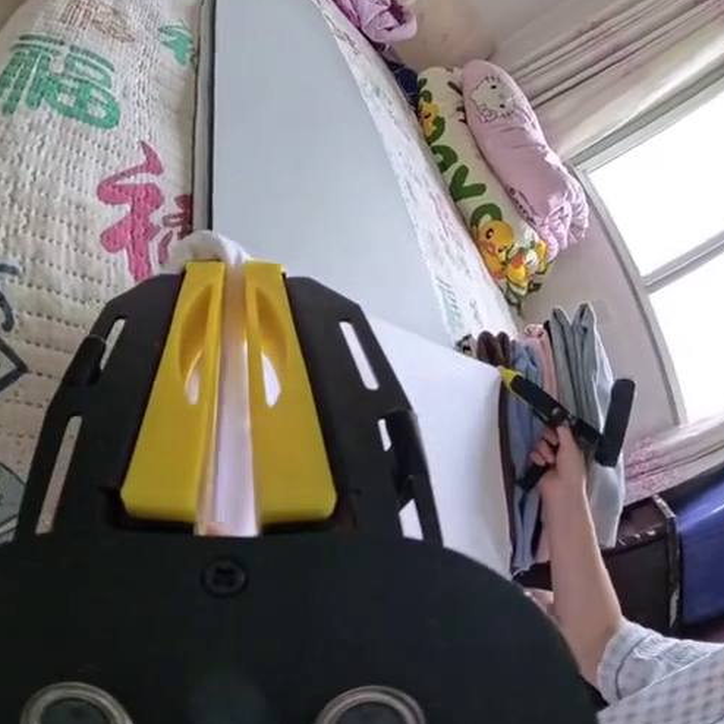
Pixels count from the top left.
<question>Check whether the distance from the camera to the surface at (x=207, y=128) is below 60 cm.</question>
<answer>yes</answer>
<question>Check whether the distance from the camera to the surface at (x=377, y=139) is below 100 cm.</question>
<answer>yes</answer>
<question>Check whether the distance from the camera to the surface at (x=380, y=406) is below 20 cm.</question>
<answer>yes</answer>
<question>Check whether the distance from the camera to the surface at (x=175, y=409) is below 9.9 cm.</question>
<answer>yes</answer>
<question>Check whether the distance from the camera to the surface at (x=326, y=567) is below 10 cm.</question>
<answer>yes</answer>
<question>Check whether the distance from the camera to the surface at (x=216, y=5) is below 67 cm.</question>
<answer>yes</answer>
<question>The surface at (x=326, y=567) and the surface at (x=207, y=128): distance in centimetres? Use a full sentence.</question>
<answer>The segment joining the surface at (x=326, y=567) and the surface at (x=207, y=128) has a length of 33.4 cm.</answer>
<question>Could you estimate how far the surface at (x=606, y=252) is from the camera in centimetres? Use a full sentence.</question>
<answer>The camera sees the surface at (x=606, y=252) at a depth of 174.4 cm.</answer>
